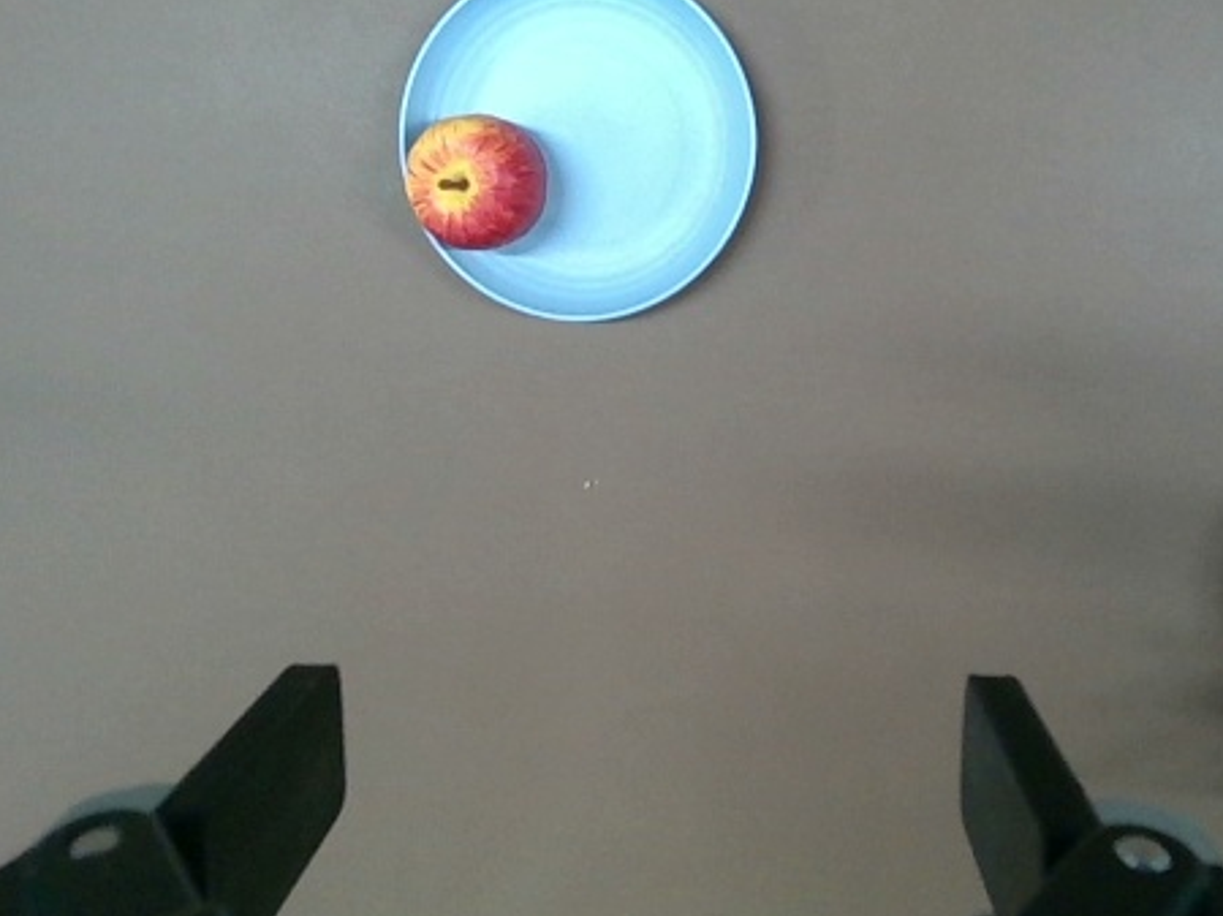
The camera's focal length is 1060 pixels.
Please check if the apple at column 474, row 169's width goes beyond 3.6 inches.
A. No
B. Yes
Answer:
A
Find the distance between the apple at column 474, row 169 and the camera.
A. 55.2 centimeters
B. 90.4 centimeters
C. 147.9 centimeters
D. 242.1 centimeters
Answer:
A
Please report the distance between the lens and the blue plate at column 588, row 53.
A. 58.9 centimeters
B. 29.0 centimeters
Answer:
A
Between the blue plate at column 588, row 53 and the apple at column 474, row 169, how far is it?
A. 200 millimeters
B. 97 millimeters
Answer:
B
